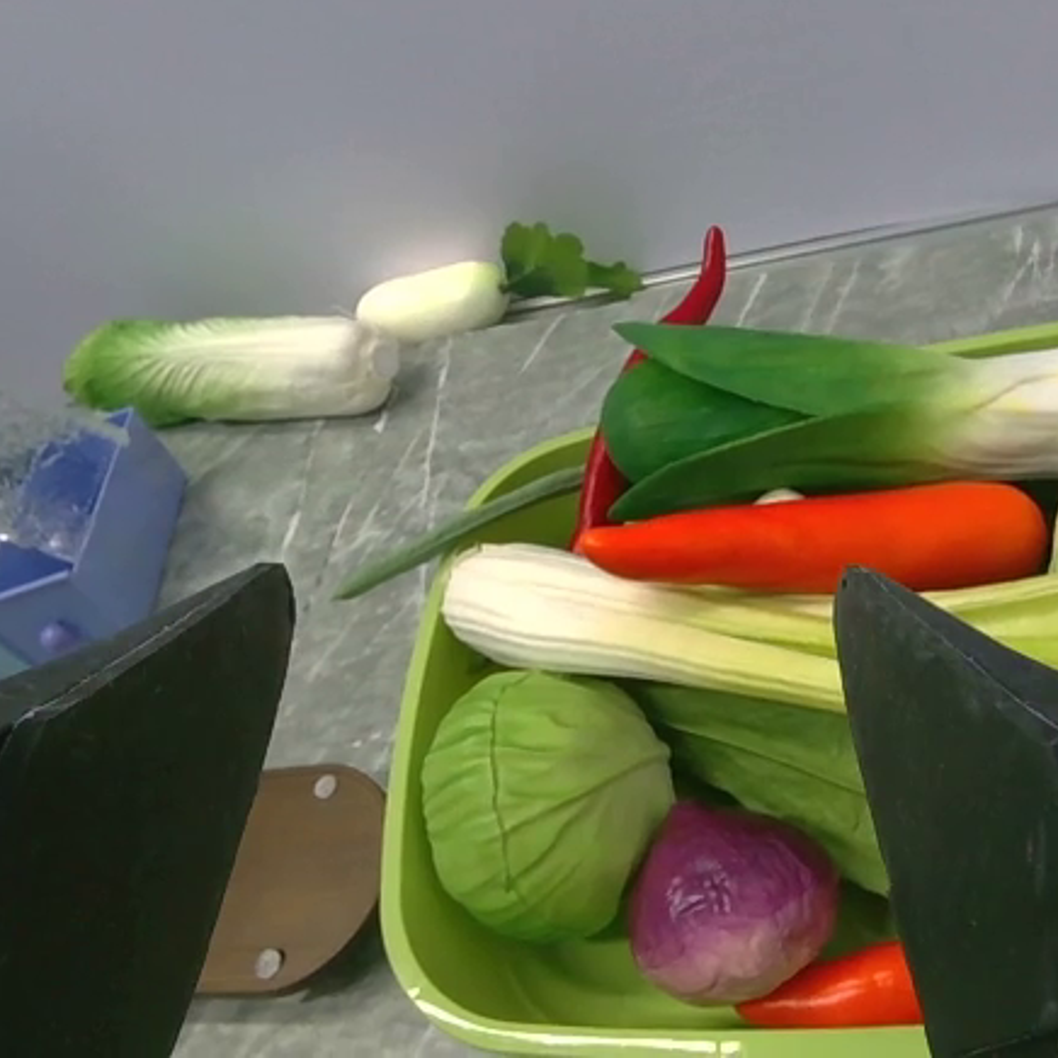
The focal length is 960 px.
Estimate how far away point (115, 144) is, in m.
0.70
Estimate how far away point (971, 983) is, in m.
0.10
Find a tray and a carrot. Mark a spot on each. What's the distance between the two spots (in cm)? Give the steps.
Tray: pixel (503, 996), depth ≈ 34.3 cm
Carrot: pixel (928, 535), depth ≈ 35.0 cm
Difference in the image plane ≈ 22.7 cm
Depth difference = 35.0 - 34.3 = 0.7 cm
Straight-line distance = √(difference in the image plane² + depth difference²) = √(22.7² + 0.7²) = 22.7 cm
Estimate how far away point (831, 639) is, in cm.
33.0
